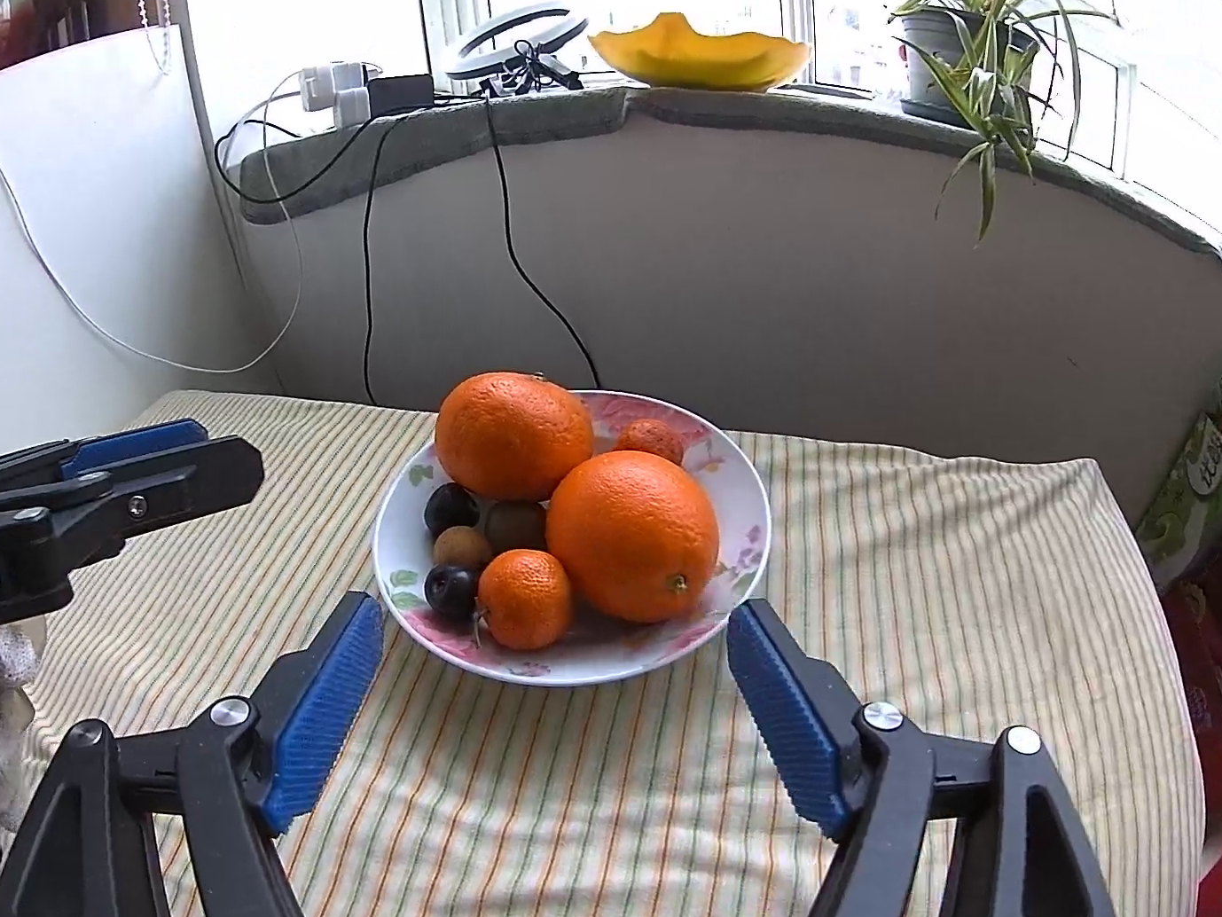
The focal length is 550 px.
Question: Is the big orange at pixel [632, 526] skinnier than 4 cm? Yes or no?
Answer: No

Question: To head to the white flowered bowl at pixel [602, 650], should the small dark fruit at pixel [450, 505] move down or up in the image?
Answer: Down

